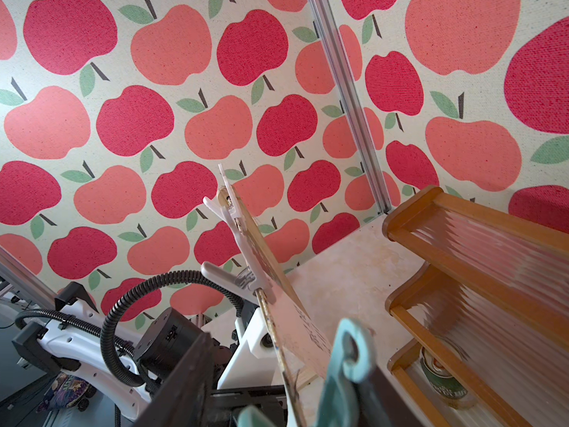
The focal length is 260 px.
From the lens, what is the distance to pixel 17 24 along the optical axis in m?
0.498

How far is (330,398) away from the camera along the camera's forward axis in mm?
83

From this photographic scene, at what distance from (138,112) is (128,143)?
80mm

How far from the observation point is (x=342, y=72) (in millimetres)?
695

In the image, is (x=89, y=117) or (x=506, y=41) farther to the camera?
(x=89, y=117)

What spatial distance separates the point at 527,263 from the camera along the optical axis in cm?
28.4

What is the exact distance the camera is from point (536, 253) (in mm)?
286

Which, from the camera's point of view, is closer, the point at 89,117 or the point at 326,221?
the point at 89,117

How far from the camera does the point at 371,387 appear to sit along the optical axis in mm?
70

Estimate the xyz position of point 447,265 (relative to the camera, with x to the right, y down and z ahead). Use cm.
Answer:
(19.0, 5.6, 31.4)

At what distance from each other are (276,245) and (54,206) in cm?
64.2

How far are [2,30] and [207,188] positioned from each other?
1.738ft

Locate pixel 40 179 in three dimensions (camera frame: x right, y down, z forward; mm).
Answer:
(-629, -81, 630)

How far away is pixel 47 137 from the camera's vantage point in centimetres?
59.6

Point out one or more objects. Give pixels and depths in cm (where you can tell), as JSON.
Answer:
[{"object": "teal clothespin", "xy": [345, 361], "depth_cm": 8.1}, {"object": "strings", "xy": [266, 321]}]

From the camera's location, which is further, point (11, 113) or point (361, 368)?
point (11, 113)

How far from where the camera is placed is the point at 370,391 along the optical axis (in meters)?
0.069

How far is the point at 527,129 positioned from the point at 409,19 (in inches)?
9.98
